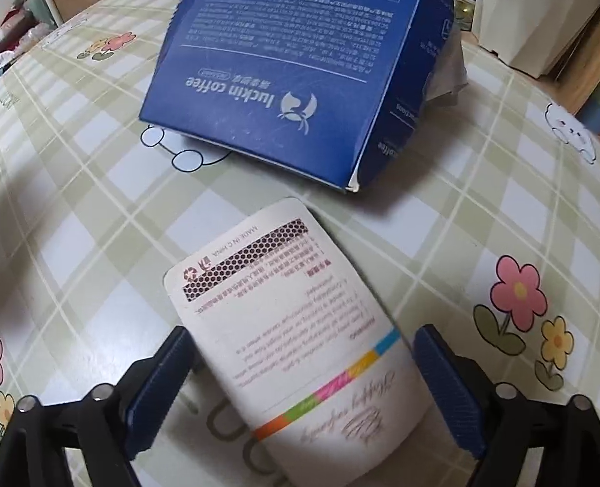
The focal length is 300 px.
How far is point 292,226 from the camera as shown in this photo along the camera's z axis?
4.94 inches

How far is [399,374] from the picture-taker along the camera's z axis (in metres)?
0.106

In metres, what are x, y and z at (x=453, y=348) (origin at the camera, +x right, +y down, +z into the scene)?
(0.068, 0.047, 0.117)

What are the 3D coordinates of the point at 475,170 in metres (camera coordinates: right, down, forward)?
(0.105, -0.045, 0.157)

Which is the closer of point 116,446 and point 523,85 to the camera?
point 116,446

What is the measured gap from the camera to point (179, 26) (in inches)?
4.73

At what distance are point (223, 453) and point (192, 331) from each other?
0.174 feet

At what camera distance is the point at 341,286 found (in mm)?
116

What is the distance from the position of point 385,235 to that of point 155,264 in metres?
0.109

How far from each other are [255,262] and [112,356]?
8.2 cm

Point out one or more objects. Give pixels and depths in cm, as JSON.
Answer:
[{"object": "checked tablecloth", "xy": [477, 209], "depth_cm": 14.6}, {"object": "flat white paper card", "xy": [300, 342], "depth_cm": 10.5}, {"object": "empty blue luckin coffee box", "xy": [300, 51], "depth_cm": 11.0}]

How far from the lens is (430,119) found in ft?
0.568

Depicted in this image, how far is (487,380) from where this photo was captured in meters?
0.069

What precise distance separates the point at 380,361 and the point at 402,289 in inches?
1.43

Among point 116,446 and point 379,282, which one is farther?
point 379,282

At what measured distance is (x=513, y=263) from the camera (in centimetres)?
13.3

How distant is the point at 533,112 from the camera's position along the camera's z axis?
19.0cm

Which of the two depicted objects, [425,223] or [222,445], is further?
[425,223]
